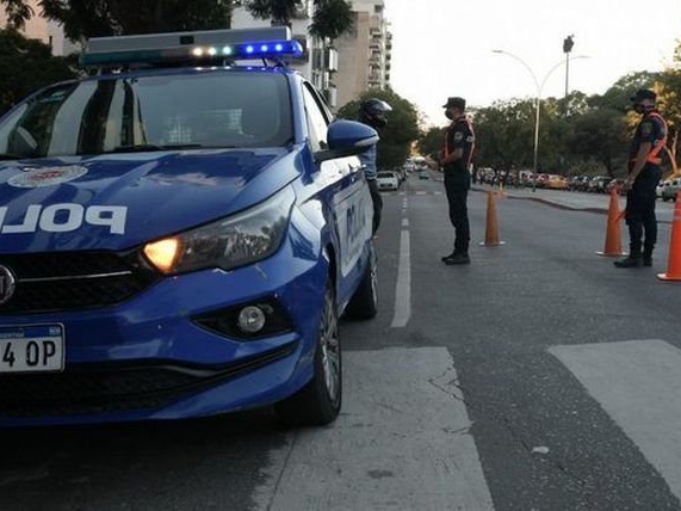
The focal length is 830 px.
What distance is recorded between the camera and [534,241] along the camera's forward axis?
12.5 m

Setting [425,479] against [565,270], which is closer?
[425,479]

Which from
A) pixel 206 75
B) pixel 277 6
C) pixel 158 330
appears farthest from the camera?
pixel 277 6

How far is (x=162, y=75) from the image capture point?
4.77m

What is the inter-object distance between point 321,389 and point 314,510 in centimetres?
74

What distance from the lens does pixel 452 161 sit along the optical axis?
383 inches

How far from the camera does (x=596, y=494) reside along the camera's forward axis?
3105 millimetres

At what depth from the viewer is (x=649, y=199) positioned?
9.08 metres

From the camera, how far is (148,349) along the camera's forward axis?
9.66ft

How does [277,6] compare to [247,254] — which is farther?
[277,6]

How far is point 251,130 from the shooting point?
4.28 metres

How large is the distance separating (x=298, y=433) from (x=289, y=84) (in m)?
1.98

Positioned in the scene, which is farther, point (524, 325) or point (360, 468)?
point (524, 325)

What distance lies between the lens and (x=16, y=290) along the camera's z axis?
2.95 metres

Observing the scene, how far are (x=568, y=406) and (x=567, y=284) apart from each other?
13.2ft

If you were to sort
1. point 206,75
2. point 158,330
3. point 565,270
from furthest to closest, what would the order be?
1. point 565,270
2. point 206,75
3. point 158,330

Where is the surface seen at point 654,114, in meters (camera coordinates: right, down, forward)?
(3.37, -1.52, 9.01)

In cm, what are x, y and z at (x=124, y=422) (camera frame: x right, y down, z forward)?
(-78, 60, 300)

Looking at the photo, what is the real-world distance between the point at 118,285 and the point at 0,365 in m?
0.49

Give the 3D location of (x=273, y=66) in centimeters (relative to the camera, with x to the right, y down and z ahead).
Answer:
(-43, -120, 530)

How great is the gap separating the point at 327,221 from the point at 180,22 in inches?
576

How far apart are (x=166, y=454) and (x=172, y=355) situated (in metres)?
0.77

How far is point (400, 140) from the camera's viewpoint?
77.4 m
